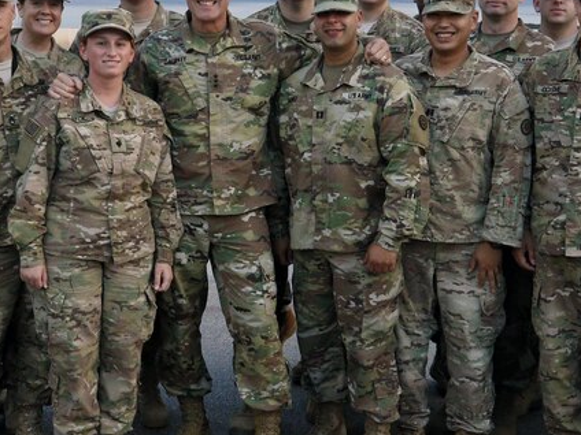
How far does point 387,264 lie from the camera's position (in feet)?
13.6

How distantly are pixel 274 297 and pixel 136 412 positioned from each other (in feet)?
2.98

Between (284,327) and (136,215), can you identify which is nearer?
(136,215)

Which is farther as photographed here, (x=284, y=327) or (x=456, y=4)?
(x=284, y=327)

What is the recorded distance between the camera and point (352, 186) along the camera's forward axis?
4182mm

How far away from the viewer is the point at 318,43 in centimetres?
458

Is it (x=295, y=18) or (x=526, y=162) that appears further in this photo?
(x=295, y=18)

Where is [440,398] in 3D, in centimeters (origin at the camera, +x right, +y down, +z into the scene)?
(77, 93, 521)

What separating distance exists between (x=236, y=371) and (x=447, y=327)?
0.92 meters

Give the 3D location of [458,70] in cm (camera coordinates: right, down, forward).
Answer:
(72, -64, 435)

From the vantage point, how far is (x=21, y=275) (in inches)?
161

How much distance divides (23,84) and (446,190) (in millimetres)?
1853

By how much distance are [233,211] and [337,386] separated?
3.00 ft

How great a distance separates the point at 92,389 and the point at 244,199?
1007mm

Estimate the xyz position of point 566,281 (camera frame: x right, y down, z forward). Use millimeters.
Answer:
(1124, 258, 4153)

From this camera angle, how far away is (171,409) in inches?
199

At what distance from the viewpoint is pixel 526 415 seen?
5.05 metres

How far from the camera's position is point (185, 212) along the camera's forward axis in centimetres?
430

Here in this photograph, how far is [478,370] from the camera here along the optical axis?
4292 millimetres

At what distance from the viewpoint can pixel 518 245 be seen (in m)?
4.22

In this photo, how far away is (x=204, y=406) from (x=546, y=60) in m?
2.19
